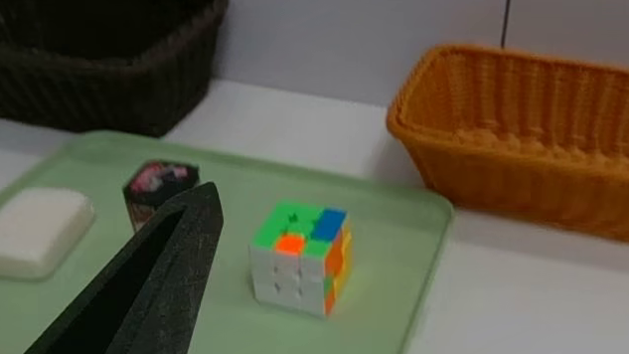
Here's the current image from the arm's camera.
Let me know the depth of point 425,40. [cm] Number only. 67
Let me know the depth of point 402,303. [cm] Number only. 47
Let me know the depth of point 255,303. [cm] Number only. 48
Let me know the depth of point 529,235. [cm] Number only. 53
Let me know the depth of point 550,259. [cm] Number only. 50
Let me know the depth of point 608,29. [cm] Number only. 59
Give me the range from the camera to point 371,341. [cm] Number only. 44
